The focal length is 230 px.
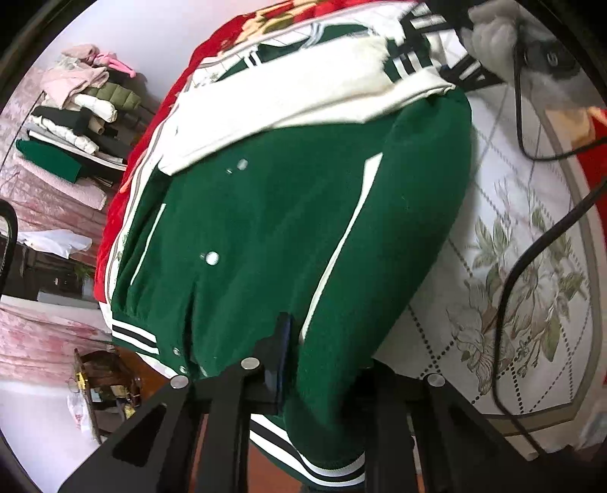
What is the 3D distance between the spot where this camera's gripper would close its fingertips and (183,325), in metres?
0.145

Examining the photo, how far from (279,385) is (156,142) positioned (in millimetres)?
648

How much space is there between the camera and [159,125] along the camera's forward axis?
494mm

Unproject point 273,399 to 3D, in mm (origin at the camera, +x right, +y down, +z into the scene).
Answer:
(-11, 48, 67)

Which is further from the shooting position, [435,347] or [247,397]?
[435,347]

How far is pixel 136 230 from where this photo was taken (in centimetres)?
29.9

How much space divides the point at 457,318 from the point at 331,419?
0.113m

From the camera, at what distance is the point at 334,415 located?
0.245ft

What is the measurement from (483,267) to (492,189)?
0.063m

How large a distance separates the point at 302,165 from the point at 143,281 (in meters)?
0.255

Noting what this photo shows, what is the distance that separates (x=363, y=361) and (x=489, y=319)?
11.1 centimetres

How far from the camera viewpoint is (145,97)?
1.170m

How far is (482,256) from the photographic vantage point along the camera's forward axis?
131mm

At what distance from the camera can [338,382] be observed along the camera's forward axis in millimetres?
79

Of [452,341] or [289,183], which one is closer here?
[452,341]

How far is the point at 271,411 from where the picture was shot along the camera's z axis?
0.066 metres

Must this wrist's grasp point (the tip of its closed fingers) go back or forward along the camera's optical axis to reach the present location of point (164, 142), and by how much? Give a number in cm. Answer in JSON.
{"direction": "forward", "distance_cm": 29.2}

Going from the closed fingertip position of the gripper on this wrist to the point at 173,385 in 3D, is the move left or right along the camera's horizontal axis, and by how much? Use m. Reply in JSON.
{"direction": "left", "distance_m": 0.046}

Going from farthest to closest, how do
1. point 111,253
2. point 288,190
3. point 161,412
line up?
point 111,253 → point 288,190 → point 161,412

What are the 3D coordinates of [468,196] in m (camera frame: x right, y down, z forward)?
(0.125, -0.047, 0.144)

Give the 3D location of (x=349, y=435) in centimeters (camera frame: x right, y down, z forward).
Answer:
(1.7, 7.4, 7.3)

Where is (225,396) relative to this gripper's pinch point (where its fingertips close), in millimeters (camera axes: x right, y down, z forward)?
(-26, 10, -69)

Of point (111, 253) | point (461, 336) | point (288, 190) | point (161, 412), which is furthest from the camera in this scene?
point (111, 253)

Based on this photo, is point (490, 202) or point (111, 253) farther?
point (111, 253)

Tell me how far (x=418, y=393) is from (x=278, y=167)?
19.1 centimetres

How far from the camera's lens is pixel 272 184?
192mm

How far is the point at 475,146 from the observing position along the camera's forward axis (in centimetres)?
14.5
